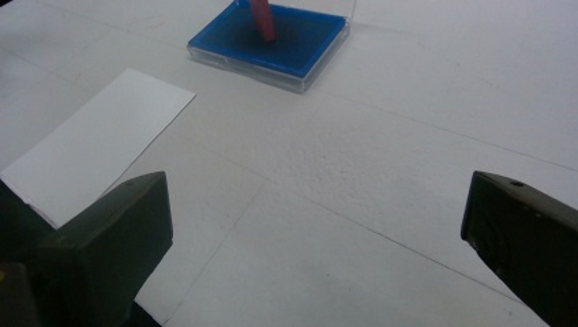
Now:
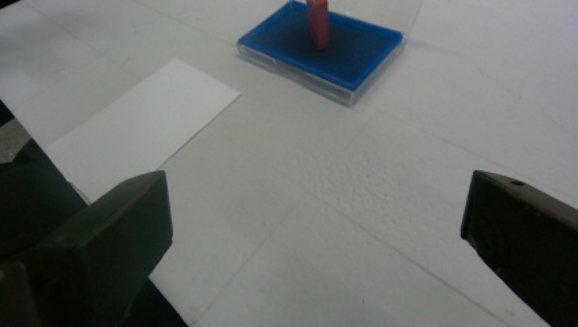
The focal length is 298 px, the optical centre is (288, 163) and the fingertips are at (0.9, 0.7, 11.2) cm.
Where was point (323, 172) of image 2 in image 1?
[281, 158]
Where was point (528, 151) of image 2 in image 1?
[469, 113]
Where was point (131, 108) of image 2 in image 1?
[86, 123]
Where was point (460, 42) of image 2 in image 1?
[400, 20]
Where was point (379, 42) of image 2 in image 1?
[324, 29]
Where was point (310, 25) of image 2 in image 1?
[255, 20]
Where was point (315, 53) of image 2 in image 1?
[264, 46]
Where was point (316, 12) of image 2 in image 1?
[258, 6]
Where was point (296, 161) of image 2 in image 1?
[254, 152]
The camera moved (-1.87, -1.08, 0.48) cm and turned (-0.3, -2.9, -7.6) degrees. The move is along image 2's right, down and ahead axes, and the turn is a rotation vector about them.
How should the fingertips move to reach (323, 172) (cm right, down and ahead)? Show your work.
Same point in image 1: (281, 158)
Lens distortion: small
Corrected for the turn = (281, 158) rotated by (0.3, 2.9, 7.6) degrees = (297, 157)
Parallax in x = 297 − 323 = -26 px
Pixels from centre = 297 − 288 = 9 px
Depth = (focal length × move right − pixels from centre × move ahead) ÷ parallax = (298 × (-1.87) − 9 × 0.48) ÷ (-26) = (-557.26 − 4.32) ÷ (-26) = -561.58 ÷ (-26) = 21.6 cm
Right of the camera = (x − centre x) × depth ÷ focal length = (323 − 288) × 21.6 ÷ 298 = 2.5 cm
Down from the camera = (y − centre y) × depth ÷ focal length = (172 − 163) × 21.6 ÷ 298 = 0.7 cm
From the fingertips = (right, down, depth) − fingertips = (2.5, 0.7, 21.6) − (0.9, 0.7, 11.2) = (1.6, 0.0, 10.4) cm
If I closed now, would that point be between the fingertips? no
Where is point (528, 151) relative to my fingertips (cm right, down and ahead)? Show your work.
Same point in image 1: (469, 113)
Lens distortion: small
Corrected for the turn = (469, 113) rotated by (0.3, 2.9, 7.6) degrees = (496, 136)
Parallax in x = 496 − 528 = -32 px
Pixels from centre = 496 − 288 = 208 px
Depth = (focal length × move right − pixels from centre × move ahead) ÷ parallax = (298 × (-1.87) − 208 × 0.48) ÷ (-32) = (-557.26 − 99.84) ÷ (-32) = -657.1 ÷ (-32) = 20.5 cm
Right of the camera ≈ 16.7 cm
Down from the camera ≈ -0.8 cm
From the fingertips = (right, down, depth) − fingertips = (16.7, -0.8, 20.5) − (0.9, 0.7, 11.2) = (15.8, -1.5, 9.3) cm
If I closed now, would that point be between the fingertips? no
